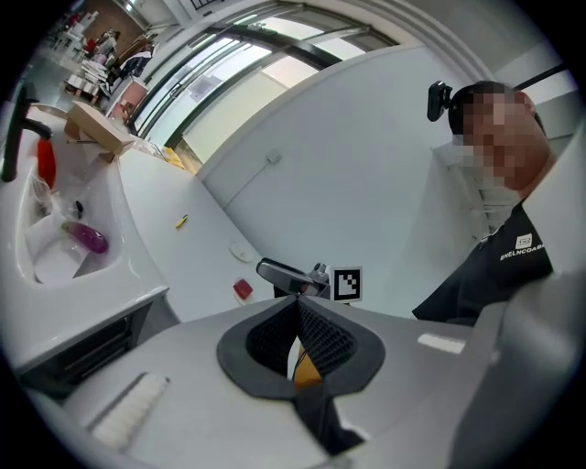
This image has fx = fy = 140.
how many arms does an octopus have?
Eight
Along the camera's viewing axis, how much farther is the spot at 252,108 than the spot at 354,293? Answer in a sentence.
The front-to-back separation from the spot at 354,293 back to the spot at 252,108 is 92.0cm.
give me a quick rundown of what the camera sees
A fisheye view over a white counter, with a dark gripper in the foreground and a black-and-white square marker just beyond it. A white basin on the left holds a purple item, and a person in a dark shirt is at the right with their face pixelated. Windows and a cluttered area are in the background at the upper left.
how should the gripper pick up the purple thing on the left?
From above, gently around its middle
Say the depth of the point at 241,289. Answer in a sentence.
Relative to the camera, the point at 241,289 sits at a depth of 44.1cm.
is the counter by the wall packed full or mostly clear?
Mostly clear, just a few small items
